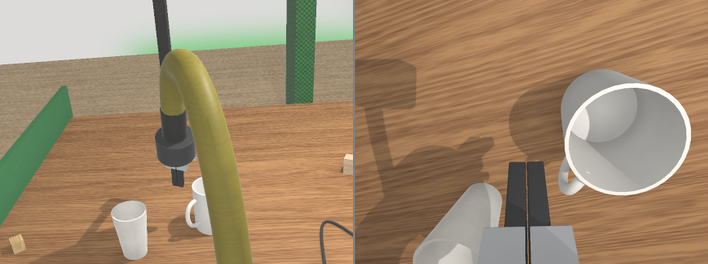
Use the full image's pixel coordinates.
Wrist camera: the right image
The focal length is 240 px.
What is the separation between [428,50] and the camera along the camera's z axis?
0.876 feet

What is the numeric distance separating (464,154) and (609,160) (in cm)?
18.1

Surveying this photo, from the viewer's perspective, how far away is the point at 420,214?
0.350m

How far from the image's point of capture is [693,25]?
23.6cm

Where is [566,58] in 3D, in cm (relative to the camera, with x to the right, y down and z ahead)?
(3.8, -8.1, 25.7)

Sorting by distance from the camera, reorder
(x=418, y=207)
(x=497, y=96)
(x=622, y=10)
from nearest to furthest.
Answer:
(x=622, y=10) → (x=497, y=96) → (x=418, y=207)

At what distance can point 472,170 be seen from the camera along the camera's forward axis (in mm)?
316

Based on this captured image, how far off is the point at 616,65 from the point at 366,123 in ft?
1.044

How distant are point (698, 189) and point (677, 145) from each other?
16.6 centimetres

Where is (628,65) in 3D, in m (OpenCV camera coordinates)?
(0.105, -0.071, 0.254)

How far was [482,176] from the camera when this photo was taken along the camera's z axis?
31.7 centimetres

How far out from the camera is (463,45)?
262mm

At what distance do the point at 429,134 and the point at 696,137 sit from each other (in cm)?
32.3

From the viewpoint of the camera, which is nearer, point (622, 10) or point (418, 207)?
point (622, 10)

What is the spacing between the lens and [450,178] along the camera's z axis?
323mm

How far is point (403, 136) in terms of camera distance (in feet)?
1.009

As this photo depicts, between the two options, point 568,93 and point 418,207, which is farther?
point 418,207
